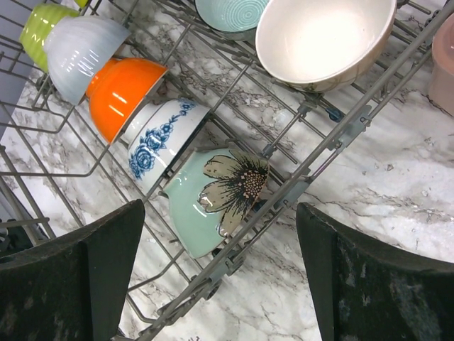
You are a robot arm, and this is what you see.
Does the blue-patterned bowl @ (159, 131) stretch wider than 20 centimetres? Write 1 for yes and 0 for no. -> 0
21 centimetres wide hole, the teal bowl @ (216, 186) pass or not
Write 1 for yes and 0 for no. -> 1
distance camera the white bowl @ (316, 45)
Round it. -> 28 centimetres
please estimate depth for the blue-patterned bowl @ (159, 131)
Round it. -> 26 centimetres
